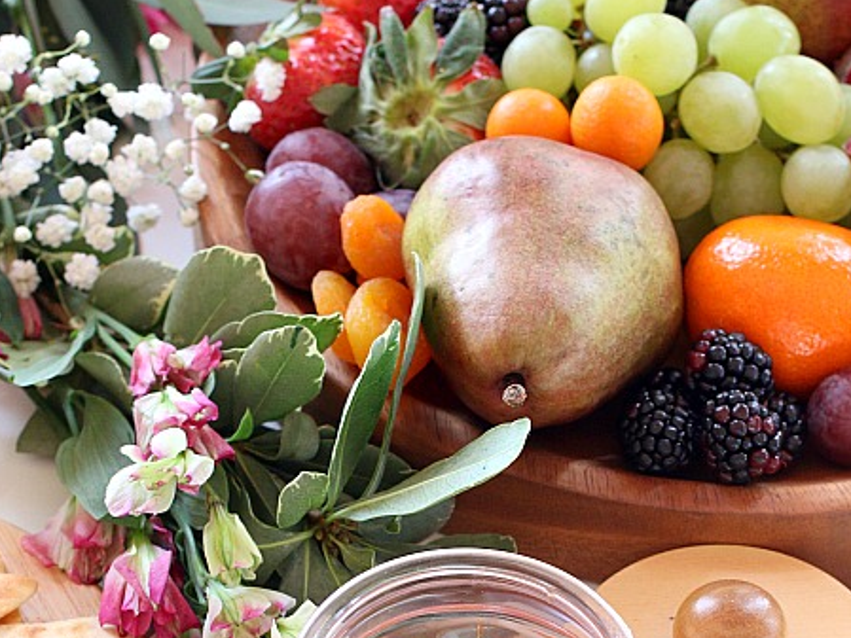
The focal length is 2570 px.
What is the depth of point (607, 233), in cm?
69.6
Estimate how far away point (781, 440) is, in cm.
70.1
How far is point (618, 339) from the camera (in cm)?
69.8
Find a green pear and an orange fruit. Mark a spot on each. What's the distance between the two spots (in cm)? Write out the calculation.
Green pear: pixel (543, 275), depth ≈ 68.3 cm
Orange fruit: pixel (793, 294), depth ≈ 70.9 cm
Difference in the image plane ≈ 7.0 cm
Depth difference = 70.9 − 68.3 = 2.6 cm
Distance = √(difference in the image plane² + depth difference²) = √(7.0² + 2.6²) = 7.5 cm
